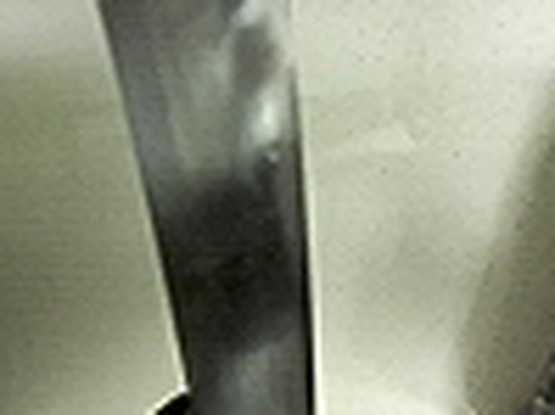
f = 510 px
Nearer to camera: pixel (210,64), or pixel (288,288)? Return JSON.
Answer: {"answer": "pixel (210,64)"}
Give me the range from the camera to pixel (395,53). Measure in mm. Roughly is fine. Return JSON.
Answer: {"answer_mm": 677}
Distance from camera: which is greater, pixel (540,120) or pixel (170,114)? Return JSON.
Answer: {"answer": "pixel (540,120)"}
